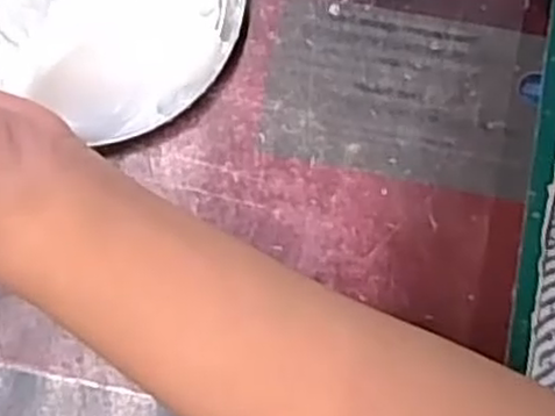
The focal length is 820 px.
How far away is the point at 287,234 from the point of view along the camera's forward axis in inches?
12.52

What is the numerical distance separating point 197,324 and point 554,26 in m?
0.201

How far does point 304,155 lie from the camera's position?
32.3cm

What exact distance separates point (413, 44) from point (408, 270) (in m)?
0.090

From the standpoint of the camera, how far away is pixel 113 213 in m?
0.236

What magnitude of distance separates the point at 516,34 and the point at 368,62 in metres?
0.060

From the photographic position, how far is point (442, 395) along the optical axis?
0.260 meters

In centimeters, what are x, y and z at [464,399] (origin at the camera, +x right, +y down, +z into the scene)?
(5.7, 5.9, 26.3)

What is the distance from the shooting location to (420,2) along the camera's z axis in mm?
334

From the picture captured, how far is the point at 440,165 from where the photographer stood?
325 mm

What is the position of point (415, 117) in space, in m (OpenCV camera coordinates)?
(0.054, -0.036, 0.327)

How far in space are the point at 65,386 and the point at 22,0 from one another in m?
0.156

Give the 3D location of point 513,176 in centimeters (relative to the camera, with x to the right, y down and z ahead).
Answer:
(9.1, -1.3, 32.6)

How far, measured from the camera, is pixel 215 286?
243mm

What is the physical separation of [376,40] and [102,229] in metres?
0.152

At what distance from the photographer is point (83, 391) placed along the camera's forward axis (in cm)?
30.6

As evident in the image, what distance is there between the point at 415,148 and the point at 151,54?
111mm

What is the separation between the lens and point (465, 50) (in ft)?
1.088
